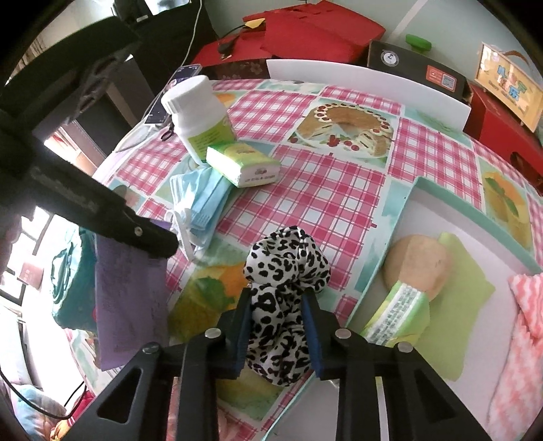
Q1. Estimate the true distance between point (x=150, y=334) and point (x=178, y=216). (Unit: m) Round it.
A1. My estimate is 0.10 m.

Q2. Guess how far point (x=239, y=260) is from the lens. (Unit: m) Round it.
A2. About 0.17 m.

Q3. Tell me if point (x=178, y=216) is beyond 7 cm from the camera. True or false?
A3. true

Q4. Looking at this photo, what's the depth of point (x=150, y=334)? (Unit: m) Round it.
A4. Point (x=150, y=334) sits about 0.12 m away.

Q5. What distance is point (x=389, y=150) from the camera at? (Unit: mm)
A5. About 189 mm from the camera.

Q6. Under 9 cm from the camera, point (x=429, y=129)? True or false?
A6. false

